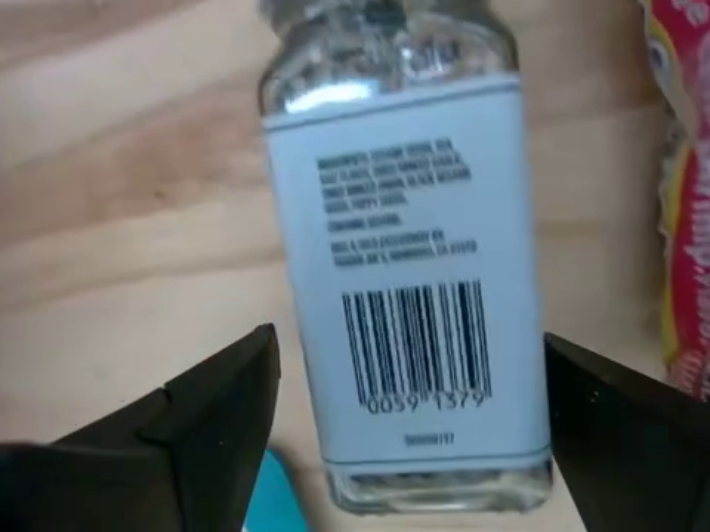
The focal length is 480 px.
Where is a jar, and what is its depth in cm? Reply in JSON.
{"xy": [392, 86], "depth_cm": 7.1}
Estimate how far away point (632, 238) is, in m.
0.11
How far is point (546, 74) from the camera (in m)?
0.11
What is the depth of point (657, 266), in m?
0.11
